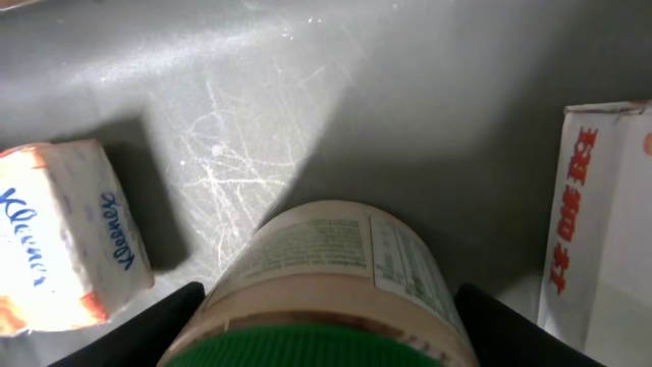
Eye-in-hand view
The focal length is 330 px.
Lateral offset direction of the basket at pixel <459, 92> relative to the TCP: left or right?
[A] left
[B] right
B
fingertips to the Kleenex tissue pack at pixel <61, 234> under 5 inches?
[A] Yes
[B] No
A
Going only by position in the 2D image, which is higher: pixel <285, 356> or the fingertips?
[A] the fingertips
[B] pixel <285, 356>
A
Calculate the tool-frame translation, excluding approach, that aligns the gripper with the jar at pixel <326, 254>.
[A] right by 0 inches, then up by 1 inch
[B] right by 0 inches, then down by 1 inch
A
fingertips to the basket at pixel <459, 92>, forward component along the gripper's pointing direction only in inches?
1 inch
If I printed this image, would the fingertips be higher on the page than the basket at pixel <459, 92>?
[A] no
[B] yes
A
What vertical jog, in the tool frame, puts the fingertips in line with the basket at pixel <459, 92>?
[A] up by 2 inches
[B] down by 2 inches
A
